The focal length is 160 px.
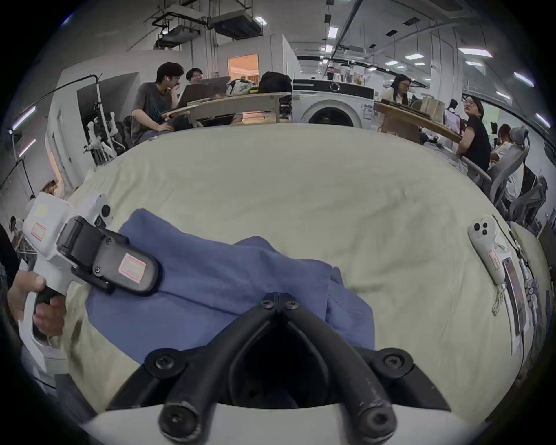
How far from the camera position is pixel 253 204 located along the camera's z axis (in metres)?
0.228

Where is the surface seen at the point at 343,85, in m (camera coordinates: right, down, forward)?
(0.438, -0.920, 0.795)

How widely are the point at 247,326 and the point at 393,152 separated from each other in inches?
24.14

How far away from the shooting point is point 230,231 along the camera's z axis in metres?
0.192

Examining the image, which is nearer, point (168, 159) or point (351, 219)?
point (351, 219)

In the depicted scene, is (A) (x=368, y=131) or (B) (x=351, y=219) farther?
(A) (x=368, y=131)

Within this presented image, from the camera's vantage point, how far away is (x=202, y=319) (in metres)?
0.110

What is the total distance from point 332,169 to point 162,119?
1.593 m

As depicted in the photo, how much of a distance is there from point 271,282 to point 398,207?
22.9 cm

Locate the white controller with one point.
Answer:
(484, 241)

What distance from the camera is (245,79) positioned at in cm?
89.2

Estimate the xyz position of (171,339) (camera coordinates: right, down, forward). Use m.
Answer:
(-0.087, 0.095, 0.093)

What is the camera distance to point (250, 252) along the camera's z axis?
13.0 centimetres

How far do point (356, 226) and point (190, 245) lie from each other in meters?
0.188

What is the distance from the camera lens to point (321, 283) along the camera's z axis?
114 mm

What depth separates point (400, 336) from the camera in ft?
0.316

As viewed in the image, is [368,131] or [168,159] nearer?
[168,159]

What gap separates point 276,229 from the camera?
0.635 feet
